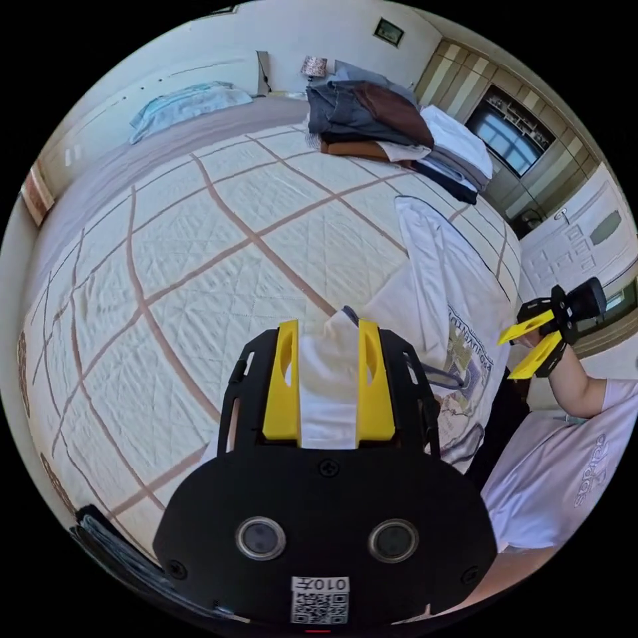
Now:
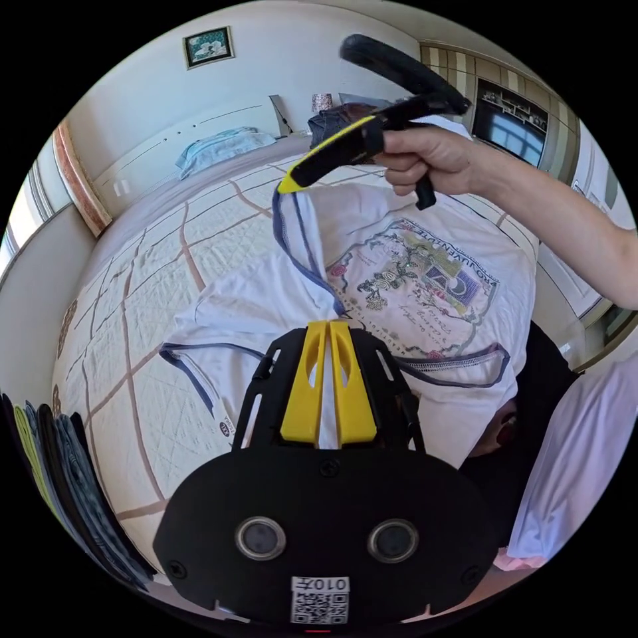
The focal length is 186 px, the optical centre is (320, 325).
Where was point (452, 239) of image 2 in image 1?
[468, 314]
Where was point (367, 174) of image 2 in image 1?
[379, 180]
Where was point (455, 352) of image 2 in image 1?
[453, 443]
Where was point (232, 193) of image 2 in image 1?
[199, 183]
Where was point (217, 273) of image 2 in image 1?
[214, 372]
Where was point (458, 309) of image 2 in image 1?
[462, 405]
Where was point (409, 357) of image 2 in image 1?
hidden
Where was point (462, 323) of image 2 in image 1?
[462, 418]
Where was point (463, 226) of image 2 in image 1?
[476, 289]
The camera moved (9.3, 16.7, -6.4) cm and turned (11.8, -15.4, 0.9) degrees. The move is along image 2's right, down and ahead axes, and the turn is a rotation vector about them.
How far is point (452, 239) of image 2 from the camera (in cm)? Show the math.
In image 1: (468, 314)
Lens distortion: too large to triangulate
Estimated depth ≈ 24.7 cm
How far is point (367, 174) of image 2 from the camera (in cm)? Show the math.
In image 1: (379, 180)
Lens distortion: too large to triangulate
Estimated depth ≈ 42.2 cm
